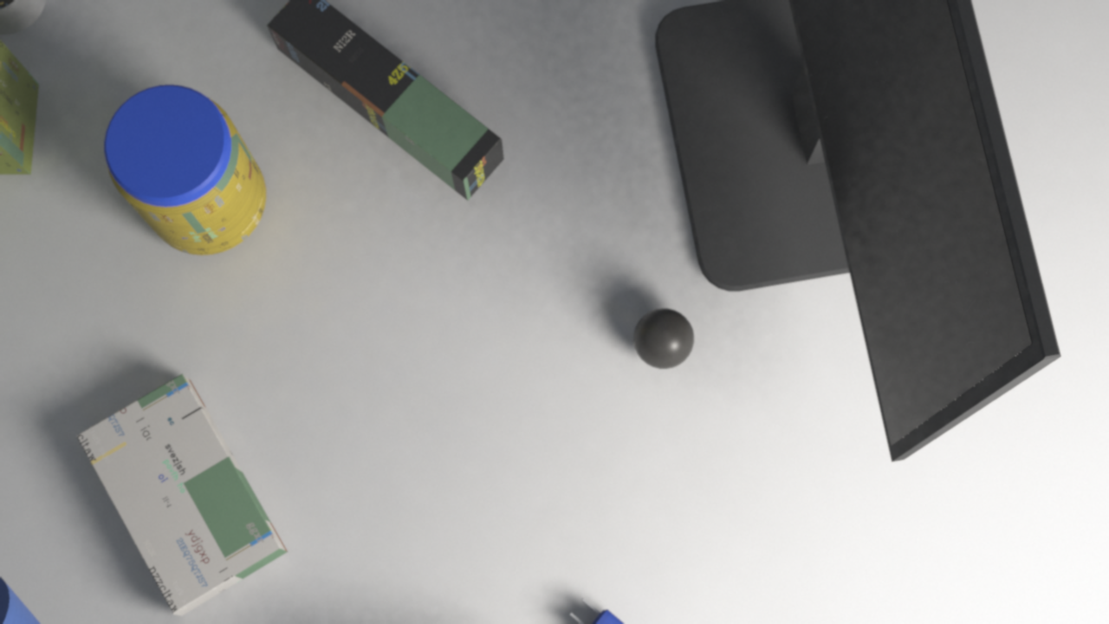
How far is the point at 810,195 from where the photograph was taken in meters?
1.125

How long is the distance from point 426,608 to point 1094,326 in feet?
1.680

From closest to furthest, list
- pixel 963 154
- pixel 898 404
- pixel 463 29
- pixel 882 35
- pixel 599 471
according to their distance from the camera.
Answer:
1. pixel 963 154
2. pixel 882 35
3. pixel 898 404
4. pixel 599 471
5. pixel 463 29

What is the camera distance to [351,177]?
114.0cm

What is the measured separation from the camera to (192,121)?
1.019m

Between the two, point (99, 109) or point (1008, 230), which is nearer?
point (1008, 230)

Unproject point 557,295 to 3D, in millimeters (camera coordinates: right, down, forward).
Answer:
(2, -11, 1119)

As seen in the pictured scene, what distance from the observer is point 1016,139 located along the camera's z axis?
1.144 metres

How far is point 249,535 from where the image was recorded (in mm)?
1054

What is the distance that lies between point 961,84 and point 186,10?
0.660 metres

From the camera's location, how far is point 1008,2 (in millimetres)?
1169

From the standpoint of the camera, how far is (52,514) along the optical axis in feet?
3.559

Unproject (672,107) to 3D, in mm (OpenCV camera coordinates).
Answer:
(86, -150, 1141)

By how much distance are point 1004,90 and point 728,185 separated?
0.221m

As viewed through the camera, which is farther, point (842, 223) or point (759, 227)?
point (759, 227)

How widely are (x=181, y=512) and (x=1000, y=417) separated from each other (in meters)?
0.571

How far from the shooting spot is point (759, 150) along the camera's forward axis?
1.133 meters
